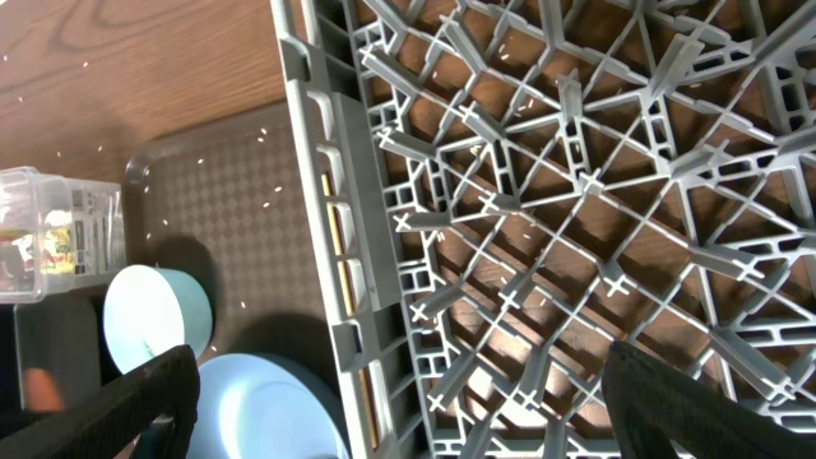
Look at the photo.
How far away from the fingertips is the light blue cup at pixel (157, 316)?
Answer:
Roughly 44.3 centimeters.
